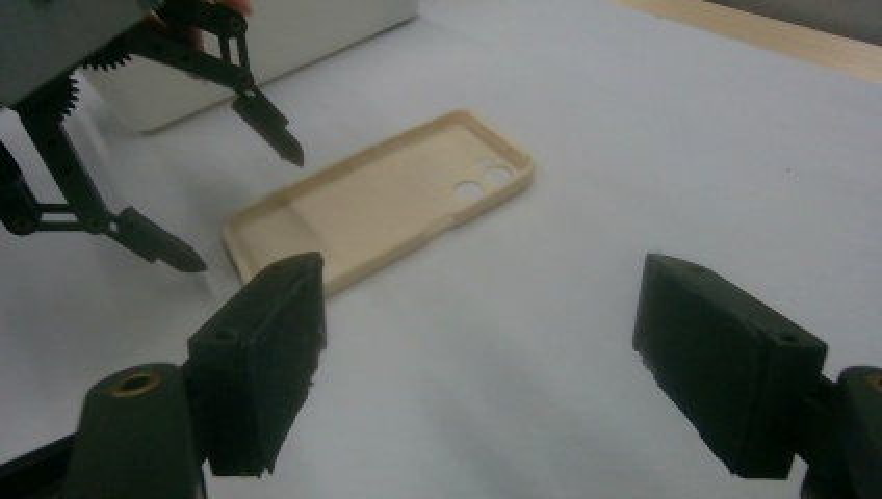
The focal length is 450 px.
What is the real-world size of the case located at x=385, y=196 at its longest?
A. 113 mm
B. 171 mm
B
